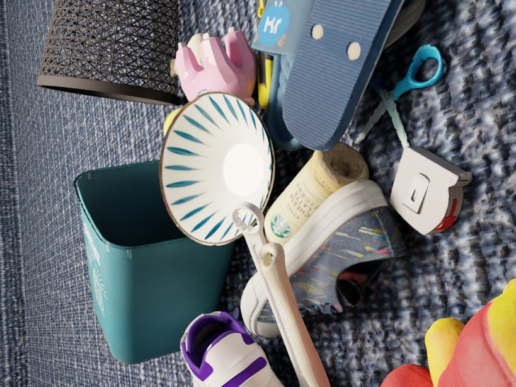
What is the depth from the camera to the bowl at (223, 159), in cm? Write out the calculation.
Edges: (217, 91), (217, 245)
Actual size across the view ≈ 18.3 cm
Apparent size = 245 − 91 = 154 px
Focal length ≈ 580 px
Depth = focal length × actual size ÷ apparent size = 580 × 18.3 ÷ 154 = 68.9 cm
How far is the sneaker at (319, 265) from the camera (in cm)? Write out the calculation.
Edges: (385, 197), (251, 333)
Actual size across the view ≈ 18.5 cm
Apparent size = √((385 − 251)² + (333 − 197)²) = 191 px
Depth = focal length × actual size ÷ apparent size = 580 × 18.5 ÷ 191 = 56.2 cm
